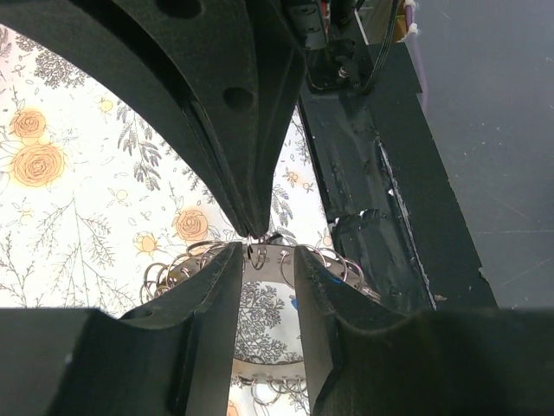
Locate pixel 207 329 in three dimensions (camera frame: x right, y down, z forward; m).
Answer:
(-0.013, 0.025, 0.072)

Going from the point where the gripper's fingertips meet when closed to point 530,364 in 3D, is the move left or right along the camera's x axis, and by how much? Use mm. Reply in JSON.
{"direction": "right", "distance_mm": 25}

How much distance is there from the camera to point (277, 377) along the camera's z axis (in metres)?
0.255

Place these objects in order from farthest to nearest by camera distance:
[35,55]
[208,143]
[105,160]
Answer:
[35,55]
[105,160]
[208,143]

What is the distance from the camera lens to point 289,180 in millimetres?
302

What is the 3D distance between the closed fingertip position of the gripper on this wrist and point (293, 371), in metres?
0.150

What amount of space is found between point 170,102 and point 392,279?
0.248 metres

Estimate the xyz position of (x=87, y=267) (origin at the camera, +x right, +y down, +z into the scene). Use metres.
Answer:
(-0.144, 0.044, 0.266)

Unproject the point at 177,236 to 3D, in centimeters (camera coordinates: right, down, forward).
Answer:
(-7.7, 2.1, 27.9)

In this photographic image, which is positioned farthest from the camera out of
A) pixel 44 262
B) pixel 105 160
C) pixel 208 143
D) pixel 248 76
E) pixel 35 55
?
pixel 35 55

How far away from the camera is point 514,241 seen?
304 mm

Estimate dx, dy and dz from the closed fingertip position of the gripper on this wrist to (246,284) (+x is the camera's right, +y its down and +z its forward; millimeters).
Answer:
(-18, 41, 122)

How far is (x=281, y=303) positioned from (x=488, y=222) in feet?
0.671

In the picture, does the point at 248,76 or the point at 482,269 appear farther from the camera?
the point at 482,269

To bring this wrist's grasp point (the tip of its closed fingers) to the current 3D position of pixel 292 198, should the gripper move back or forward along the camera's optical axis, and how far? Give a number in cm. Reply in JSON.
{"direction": "forward", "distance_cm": 14.8}

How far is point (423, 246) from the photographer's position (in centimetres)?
29.4

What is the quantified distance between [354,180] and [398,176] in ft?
0.138

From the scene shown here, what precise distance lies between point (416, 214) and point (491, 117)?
0.142 m

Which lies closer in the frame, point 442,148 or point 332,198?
point 332,198

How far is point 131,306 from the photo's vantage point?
260 mm

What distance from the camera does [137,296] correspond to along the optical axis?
0.863ft

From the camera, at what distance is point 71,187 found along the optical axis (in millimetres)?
283

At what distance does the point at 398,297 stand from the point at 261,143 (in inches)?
8.69

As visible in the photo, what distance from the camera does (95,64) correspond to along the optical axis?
8.2 centimetres

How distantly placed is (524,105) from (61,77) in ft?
1.513

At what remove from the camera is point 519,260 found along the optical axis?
0.983 feet

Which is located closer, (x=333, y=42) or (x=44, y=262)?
(x=44, y=262)
